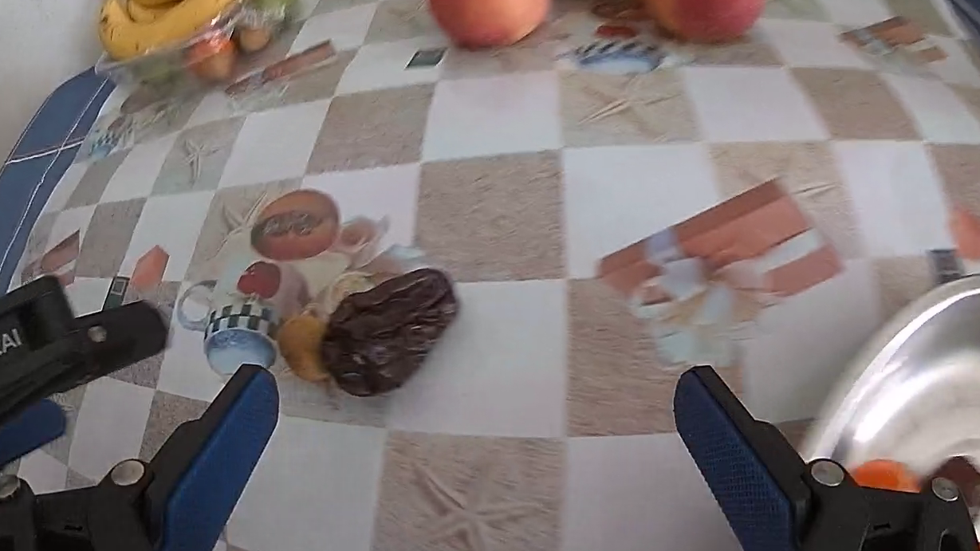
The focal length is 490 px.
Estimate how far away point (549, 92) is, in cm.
23.6
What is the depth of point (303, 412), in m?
0.179
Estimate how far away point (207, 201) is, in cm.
25.5
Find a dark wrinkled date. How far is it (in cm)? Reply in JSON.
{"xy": [379, 336], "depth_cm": 15.9}
